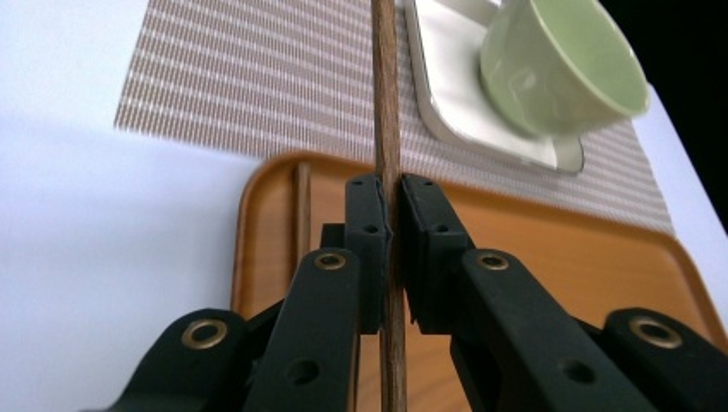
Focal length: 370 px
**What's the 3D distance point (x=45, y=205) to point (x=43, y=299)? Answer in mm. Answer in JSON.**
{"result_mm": 31}

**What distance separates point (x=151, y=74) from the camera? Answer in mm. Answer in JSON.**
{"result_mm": 154}

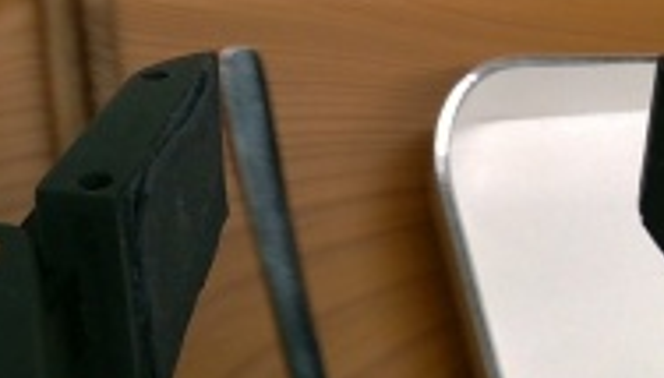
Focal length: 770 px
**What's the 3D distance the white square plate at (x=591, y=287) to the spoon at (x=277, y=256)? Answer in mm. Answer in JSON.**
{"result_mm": 81}

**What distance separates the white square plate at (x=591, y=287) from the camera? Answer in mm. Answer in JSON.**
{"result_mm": 189}

